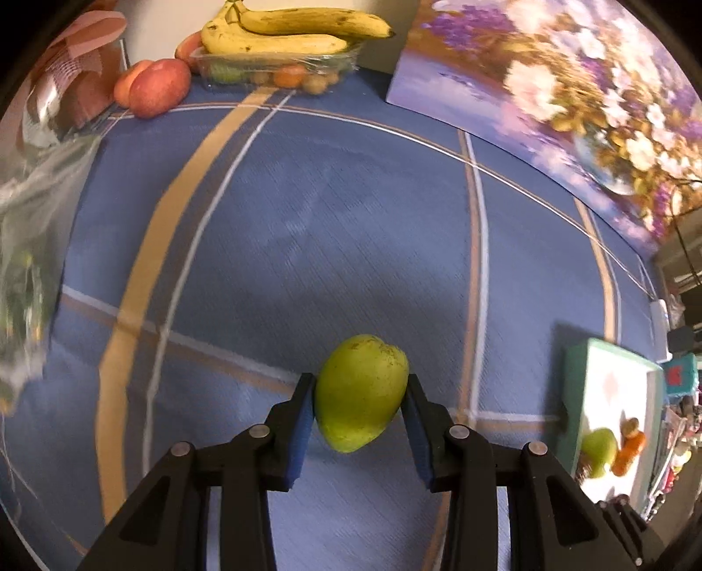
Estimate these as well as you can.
1. Give the depth of the blue cloth near (x=306, y=229) relative to the camera. Answer in a sentence.
The camera is separated from the blue cloth near (x=306, y=229) by 16.2 cm.
2. How far off is the point at (x=345, y=476) from whoever took this picture? Answer in a sentence.
The distance from the camera to the point at (x=345, y=476) is 12.5 cm.
3. Of the point at (x=171, y=166) and the green mango near (x=360, y=390), which has the smaller depth? Answer in a sentence.
Between the point at (x=171, y=166) and the green mango near (x=360, y=390), the lens is nearest to the green mango near (x=360, y=390).
4. depth from camera for the point at (x=172, y=149)
Tell me briefly.
The depth of the point at (x=172, y=149) is 16.2 cm.
5. i need the depth for the point at (x=484, y=202)
Tell me briefly.
The point at (x=484, y=202) sits 20.0 cm from the camera.
6. farther from camera: the point at (x=324, y=401) than the point at (x=249, y=145)?
no
7. How far into the scene is the point at (x=405, y=337), counting from the camera? Answer in a sentence.
Seen from the camera, the point at (x=405, y=337) lies at a depth of 15.4 cm.
8. The blue cloth near (x=306, y=229) and the point at (x=405, y=337): distance? Answer in a sentence.
Measured in 3D, the distance from the blue cloth near (x=306, y=229) to the point at (x=405, y=337) is 9.0 cm.
